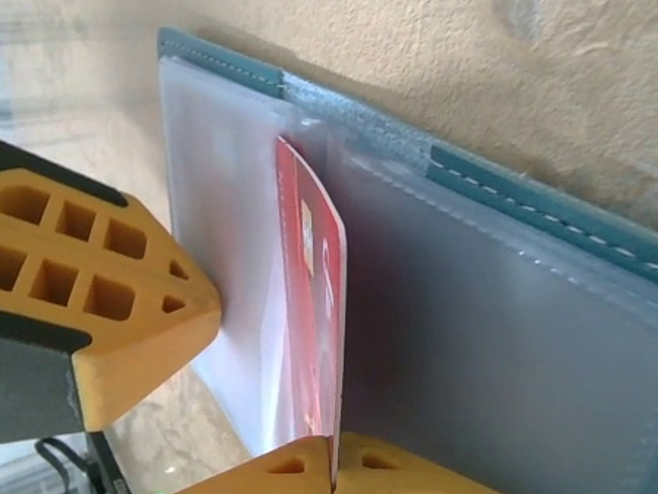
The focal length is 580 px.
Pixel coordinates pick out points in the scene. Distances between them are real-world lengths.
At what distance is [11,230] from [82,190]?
0.022m

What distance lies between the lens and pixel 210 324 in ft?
0.479

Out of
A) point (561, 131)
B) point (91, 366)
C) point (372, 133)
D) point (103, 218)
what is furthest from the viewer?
point (103, 218)

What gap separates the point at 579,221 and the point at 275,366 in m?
0.086

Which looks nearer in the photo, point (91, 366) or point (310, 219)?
point (310, 219)

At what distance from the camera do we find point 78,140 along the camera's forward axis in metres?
0.288

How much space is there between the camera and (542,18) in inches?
2.60

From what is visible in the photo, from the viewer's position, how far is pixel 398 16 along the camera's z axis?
8.5 cm

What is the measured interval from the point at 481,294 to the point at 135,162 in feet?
0.549

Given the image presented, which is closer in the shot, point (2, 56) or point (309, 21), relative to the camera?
point (309, 21)

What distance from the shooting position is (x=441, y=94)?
82 mm

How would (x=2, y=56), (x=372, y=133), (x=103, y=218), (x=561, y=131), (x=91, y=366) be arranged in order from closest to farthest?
1. (x=561, y=131)
2. (x=372, y=133)
3. (x=91, y=366)
4. (x=103, y=218)
5. (x=2, y=56)

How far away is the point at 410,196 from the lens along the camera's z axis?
0.086 metres

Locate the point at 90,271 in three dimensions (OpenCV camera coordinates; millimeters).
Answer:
(-53, 5, 129)

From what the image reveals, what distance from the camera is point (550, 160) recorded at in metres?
0.069

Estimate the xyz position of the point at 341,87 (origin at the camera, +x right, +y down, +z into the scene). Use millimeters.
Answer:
(2, -28, 101)

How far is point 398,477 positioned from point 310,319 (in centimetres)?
3.4

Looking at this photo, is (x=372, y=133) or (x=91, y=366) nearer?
(x=372, y=133)

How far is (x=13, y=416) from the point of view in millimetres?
130

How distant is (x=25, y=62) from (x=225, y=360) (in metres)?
0.308

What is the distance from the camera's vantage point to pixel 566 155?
0.221 ft

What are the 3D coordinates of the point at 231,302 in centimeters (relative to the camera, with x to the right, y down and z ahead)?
(-2.5, 1.4, 14.8)
